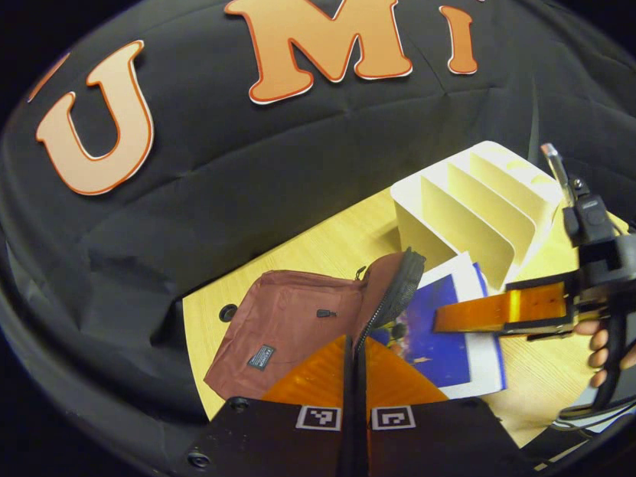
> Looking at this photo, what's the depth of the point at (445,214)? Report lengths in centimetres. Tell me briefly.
The z-distance from the camera to the point at (445,214) is 41.1 cm.
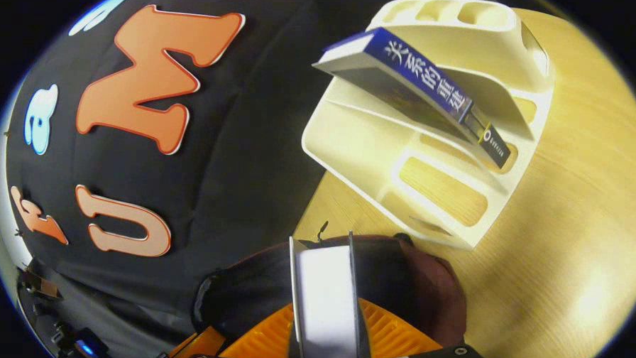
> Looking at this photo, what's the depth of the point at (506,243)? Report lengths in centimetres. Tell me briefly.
The z-distance from the camera to the point at (506,243) is 19.8 cm.
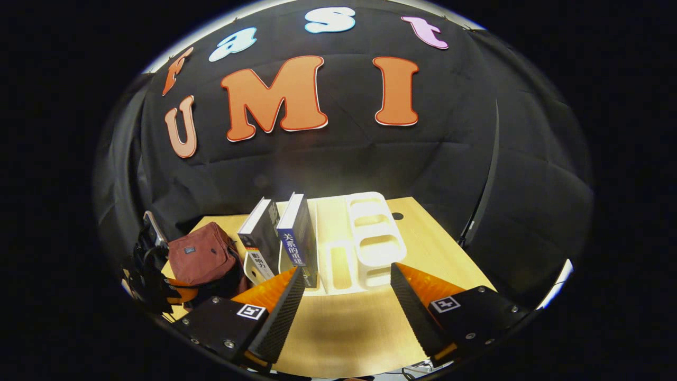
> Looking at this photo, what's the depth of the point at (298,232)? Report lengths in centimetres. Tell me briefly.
The z-distance from the camera to the point at (298,232) is 30.1 cm.
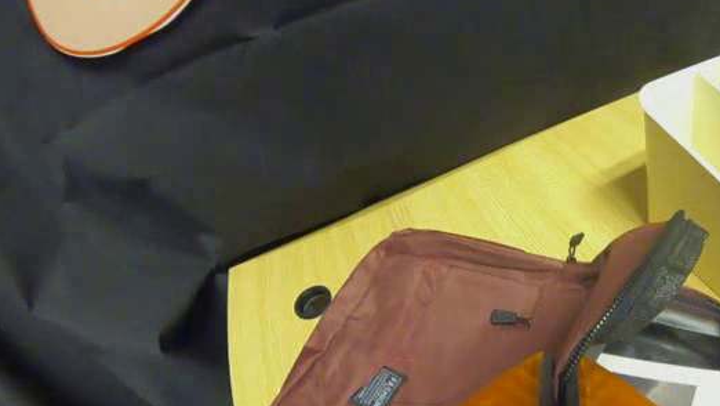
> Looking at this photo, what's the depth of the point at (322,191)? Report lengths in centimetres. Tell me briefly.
The z-distance from the camera to the point at (322,191) is 59.6 cm.
